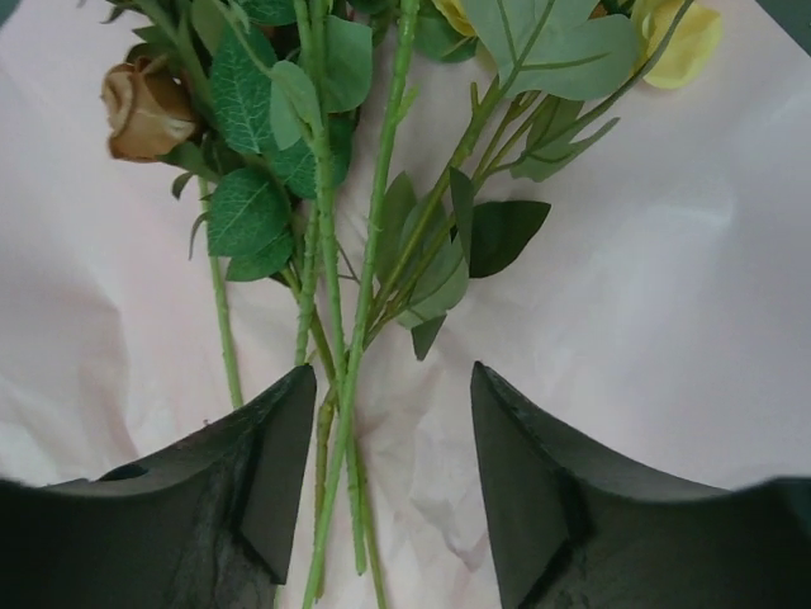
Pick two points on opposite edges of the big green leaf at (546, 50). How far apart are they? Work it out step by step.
Physical span ≈ 4.4 cm
Edge pixels: (488, 50), (639, 50)
Apparent span = 639 - 488 = 151 px
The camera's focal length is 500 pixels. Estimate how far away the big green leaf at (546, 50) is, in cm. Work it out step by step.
Distance from the camera = focal length * physical span / apparent span = 500 * 4.4 / 151 = 14.6 cm
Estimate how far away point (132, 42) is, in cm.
25.8
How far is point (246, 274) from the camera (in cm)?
21.7
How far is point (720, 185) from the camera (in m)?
0.17
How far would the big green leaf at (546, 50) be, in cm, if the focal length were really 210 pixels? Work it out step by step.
Distance from the camera = focal length * physical span / apparent span = 210 * 4.4 / 151 = 6.1 cm
